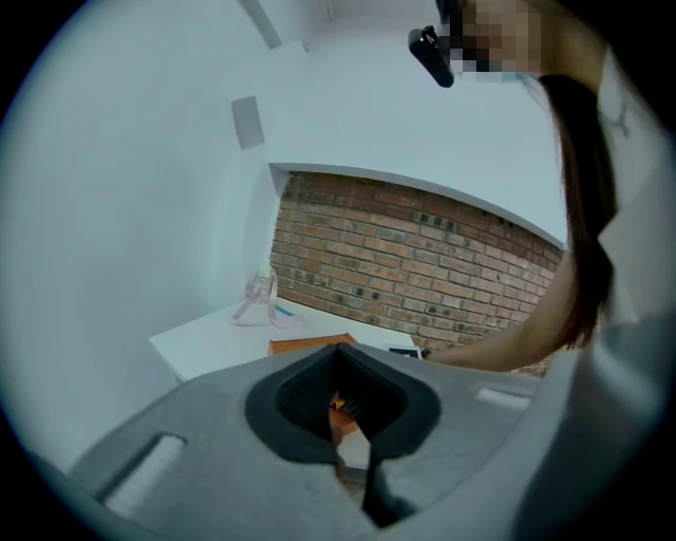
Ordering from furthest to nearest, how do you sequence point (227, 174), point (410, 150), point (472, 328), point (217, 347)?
point (472, 328) > point (227, 174) > point (410, 150) > point (217, 347)

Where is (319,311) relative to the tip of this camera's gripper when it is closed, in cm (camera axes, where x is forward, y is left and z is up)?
(70.4, 10.5, -17.0)

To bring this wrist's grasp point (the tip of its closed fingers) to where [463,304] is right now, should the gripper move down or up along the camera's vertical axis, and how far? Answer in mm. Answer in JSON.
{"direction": "down", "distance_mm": 133}

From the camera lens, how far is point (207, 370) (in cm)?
28.7

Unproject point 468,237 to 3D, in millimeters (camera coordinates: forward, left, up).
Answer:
(658, -648, 156)

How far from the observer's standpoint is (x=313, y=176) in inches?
30.59

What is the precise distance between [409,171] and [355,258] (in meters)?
0.449

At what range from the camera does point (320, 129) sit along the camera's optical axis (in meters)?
0.587

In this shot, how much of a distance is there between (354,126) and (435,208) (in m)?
0.535

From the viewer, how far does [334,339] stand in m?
0.452

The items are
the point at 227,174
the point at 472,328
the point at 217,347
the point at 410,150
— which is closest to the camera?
the point at 217,347

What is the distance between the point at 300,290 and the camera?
0.839m

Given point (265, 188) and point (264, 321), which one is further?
point (265, 188)

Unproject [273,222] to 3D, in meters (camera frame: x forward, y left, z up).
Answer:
(0.823, 0.356, 0.254)

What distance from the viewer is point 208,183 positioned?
52.3cm

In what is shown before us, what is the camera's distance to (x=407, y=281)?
73.3 cm

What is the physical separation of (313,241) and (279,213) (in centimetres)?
25.7

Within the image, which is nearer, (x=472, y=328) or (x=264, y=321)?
(x=264, y=321)

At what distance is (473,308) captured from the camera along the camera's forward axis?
675mm

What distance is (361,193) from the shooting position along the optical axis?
2.428 ft

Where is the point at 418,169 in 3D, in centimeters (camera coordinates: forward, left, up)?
(53.6, -32.1, 39.4)

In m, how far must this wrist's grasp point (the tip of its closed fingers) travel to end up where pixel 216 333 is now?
0.540

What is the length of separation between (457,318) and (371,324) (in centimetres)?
46.0

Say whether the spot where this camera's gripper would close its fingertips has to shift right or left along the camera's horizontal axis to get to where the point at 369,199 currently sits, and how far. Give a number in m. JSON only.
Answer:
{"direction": "right", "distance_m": 0.144}

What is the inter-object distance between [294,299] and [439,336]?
0.808 m

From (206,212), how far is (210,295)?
0.397 metres
